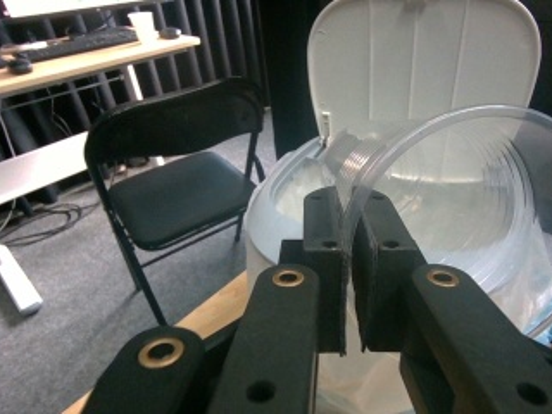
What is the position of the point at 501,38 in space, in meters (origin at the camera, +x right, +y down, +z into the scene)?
(0.150, -0.112, 0.236)

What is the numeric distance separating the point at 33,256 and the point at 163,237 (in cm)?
99.5

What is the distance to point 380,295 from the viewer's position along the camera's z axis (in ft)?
0.262

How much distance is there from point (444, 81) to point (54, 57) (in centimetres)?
137.1

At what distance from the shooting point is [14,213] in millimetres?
1834

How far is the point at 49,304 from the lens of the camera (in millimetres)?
1397

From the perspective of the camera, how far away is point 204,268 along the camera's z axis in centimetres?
145.5

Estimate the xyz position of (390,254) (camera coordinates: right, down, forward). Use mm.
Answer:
(24, 10, 77)

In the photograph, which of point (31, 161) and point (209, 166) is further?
point (31, 161)

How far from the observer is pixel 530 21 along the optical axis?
22.3 cm

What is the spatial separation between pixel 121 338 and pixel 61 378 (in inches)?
7.16

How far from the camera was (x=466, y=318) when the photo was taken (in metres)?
0.059

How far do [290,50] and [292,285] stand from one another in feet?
4.396

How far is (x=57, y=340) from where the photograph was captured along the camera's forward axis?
1259 mm

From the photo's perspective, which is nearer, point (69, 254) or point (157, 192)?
point (157, 192)

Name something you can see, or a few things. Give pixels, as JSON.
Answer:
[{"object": "clear plastic cup", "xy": [495, 216]}]

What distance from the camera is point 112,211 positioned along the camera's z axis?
95.9cm

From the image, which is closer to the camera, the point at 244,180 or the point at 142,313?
the point at 244,180
